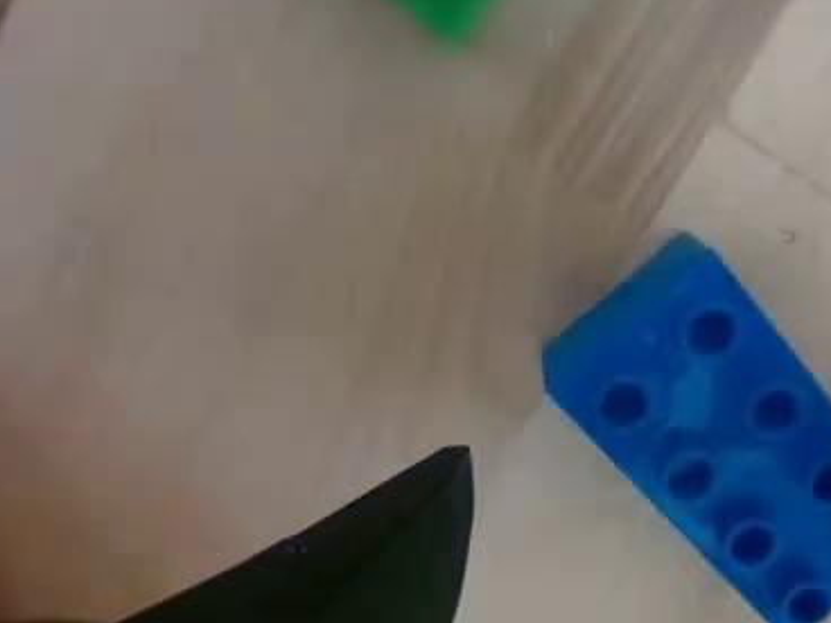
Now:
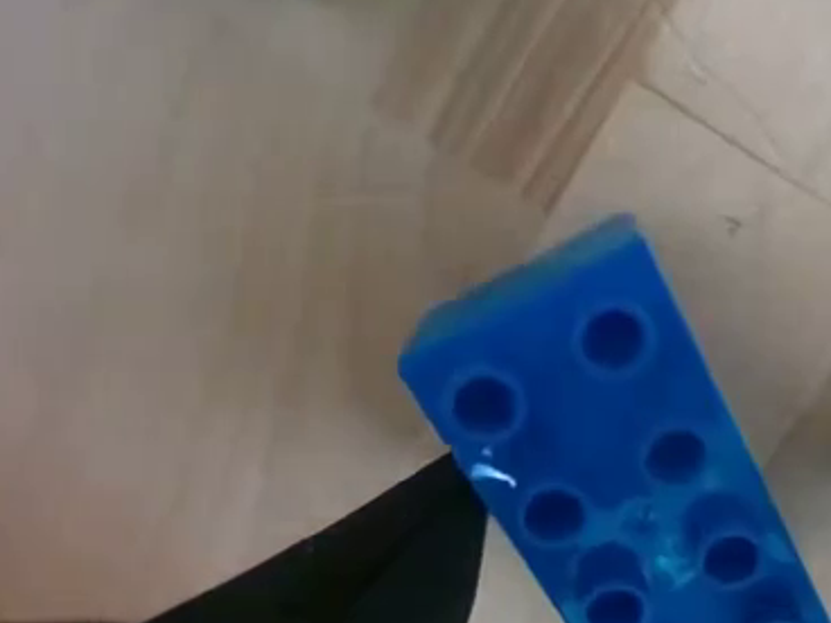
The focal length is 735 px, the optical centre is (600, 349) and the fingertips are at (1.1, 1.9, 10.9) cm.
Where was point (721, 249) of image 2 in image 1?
[781, 256]
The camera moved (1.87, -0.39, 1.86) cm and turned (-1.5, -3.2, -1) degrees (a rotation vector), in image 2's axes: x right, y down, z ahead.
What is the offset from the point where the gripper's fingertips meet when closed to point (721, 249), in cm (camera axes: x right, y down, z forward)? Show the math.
Match in image 1: (781, 256)
Lens distortion: small
With the camera's turn undone = (781, 256) rotated by (1.5, 3.2, 1) degrees = (828, 238)
Shift in x = 828 − 721 = 107 px
Pixels from centre = 828 − 600 = 228 px
Depth = (focal length × move right − pixels from centre × move ahead) ÷ shift = (735 × 1.87 − 228 × 1.86) ÷ 107 = (1374.45 − 424.08) ÷ 107 = 950.37 ÷ 107 = 8.9 cm
Right of the camera = (x − centre x) × depth ÷ focal length = (721 − 600) × 8.9 ÷ 735 = 1.5 cm
Down from the camera = (y − centre y) × depth ÷ focal length = (249 − 349) × 8.9 ÷ 735 = -1.2 cm
Offset = (right, down, depth) − fingertips = (1.5, -1.2, 8.9) − (1.1, 1.9, 10.9) = (0.4, -3.1, -2.0) cm
Would closing now pinch that exact spot? no
